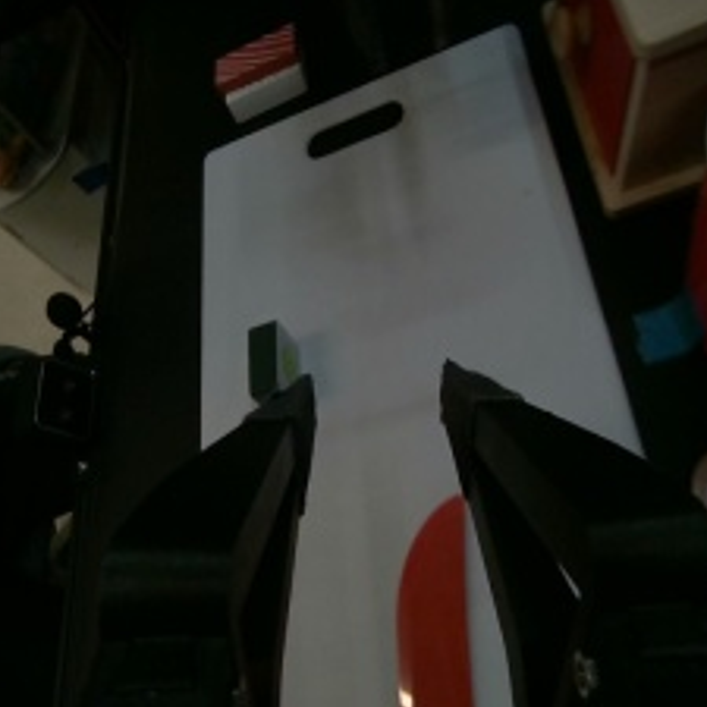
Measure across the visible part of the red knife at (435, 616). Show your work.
Real size ≈ 3.8 cm
Edges: (396, 618), (465, 615)
Size in pixels = √((465 − 396)² + (618 − 615)²) = 69 px
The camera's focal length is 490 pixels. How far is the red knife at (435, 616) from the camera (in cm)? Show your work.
Depth = focal length × real size ÷ size in pixels = 490 × 3.8 ÷ 69 = 27.0 cm
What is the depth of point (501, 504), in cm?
11.7
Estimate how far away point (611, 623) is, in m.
0.070
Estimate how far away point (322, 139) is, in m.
0.415
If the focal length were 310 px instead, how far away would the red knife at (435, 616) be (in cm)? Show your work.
Depth = focal length × real size ÷ size in pixels = 310 × 3.8 ÷ 69 = 17.1 cm
